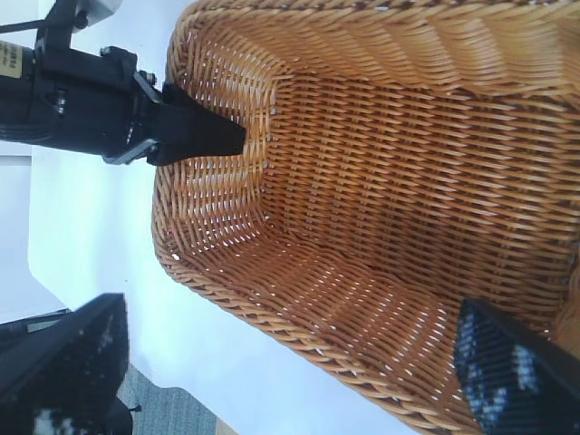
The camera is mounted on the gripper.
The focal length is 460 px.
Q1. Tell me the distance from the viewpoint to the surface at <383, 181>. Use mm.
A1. Around 299 millimeters.

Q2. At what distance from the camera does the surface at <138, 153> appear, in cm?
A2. I'd estimate 29.1 centimeters.

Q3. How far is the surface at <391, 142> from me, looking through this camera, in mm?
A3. The surface at <391, 142> sits about 294 millimeters away.

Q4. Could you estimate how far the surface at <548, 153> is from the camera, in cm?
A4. Close to 23.9 centimeters.

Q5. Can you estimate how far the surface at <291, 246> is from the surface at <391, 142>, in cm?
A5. Close to 10.6 centimeters.

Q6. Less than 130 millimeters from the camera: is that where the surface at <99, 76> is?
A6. No.

